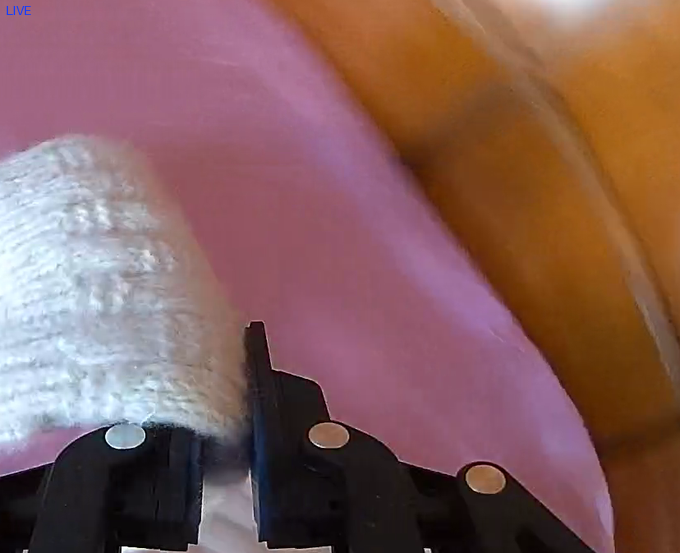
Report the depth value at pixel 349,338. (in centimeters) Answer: Relative to the camera, pixel 349,338 sits at a depth of 25.8 cm.
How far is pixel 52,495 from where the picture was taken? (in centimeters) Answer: The camera sees pixel 52,495 at a depth of 5.8 cm.
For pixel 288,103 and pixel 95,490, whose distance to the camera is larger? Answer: Comparing pixel 288,103 with pixel 95,490, the object at greater depth is pixel 288,103.
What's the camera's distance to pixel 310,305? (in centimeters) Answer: From the look of it, pixel 310,305 is 24.7 cm from the camera.
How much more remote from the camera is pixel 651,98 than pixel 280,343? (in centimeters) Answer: The distance from the camera to pixel 651,98 exceeds that to pixel 280,343 by 10.3 cm.
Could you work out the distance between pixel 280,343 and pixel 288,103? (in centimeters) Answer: Going straight from pixel 280,343 to pixel 288,103 covers 16.6 cm.
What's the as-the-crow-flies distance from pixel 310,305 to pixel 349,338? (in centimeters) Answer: The 3D distance between pixel 310,305 and pixel 349,338 comes to 2.9 cm.
